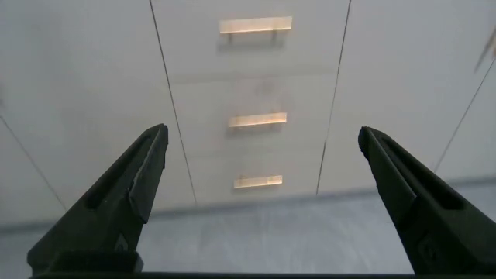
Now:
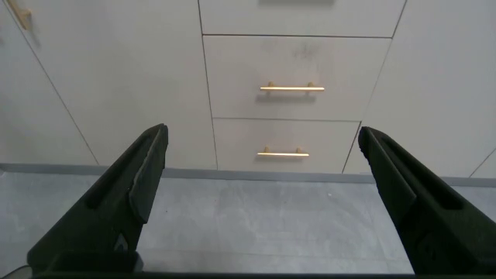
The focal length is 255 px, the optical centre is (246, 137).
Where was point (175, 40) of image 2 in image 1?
[143, 88]
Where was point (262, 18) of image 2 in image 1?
[222, 63]
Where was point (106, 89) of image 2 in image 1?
[77, 140]
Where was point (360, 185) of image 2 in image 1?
[336, 204]
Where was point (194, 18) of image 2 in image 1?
[160, 67]
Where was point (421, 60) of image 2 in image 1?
[366, 85]
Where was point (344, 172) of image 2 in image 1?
[318, 193]
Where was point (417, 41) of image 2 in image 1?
[359, 70]
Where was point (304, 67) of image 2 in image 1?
[266, 102]
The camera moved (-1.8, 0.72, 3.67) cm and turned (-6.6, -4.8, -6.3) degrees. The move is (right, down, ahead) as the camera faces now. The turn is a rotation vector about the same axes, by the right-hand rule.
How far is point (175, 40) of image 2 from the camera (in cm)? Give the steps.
In image 1: (143, 88)
Lens distortion: small
Corrected for the turn = (143, 88) rotated by (6.6, 4.8, 6.3) degrees = (172, 49)
Shift in y = 49 − 40 = 9 px, too small to triangulate
Estimated depth ≈ 56.7 cm
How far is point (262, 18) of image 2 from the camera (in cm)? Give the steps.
In image 1: (222, 63)
Lens distortion: small
Corrected for the turn = (222, 63) rotated by (6.6, 4.8, 6.3) degrees = (253, 29)
Shift in y = 29 − 18 = 11 px
Pixels from centre = 29 − 137 = -108 px
Depth = (focal length × move down − pixels from centre × move ahead) ÷ shift = (255 × 0.72 − (-108) × 3.67) ÷ 11 = (183.6 − (-396.36)) ÷ 11 = 579.96 ÷ 11 = 52.7 cm
